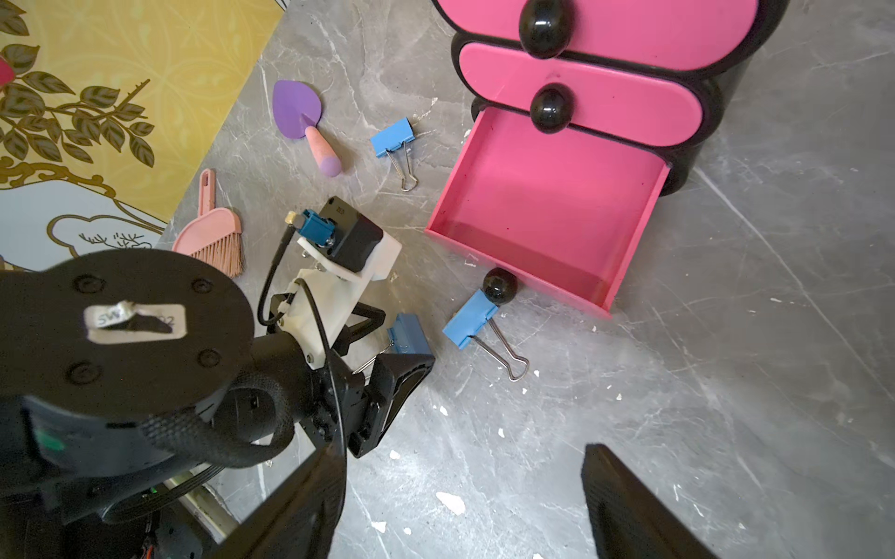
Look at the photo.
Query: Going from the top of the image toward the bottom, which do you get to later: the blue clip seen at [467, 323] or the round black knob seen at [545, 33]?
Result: the blue clip
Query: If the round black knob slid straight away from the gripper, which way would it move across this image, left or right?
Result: right
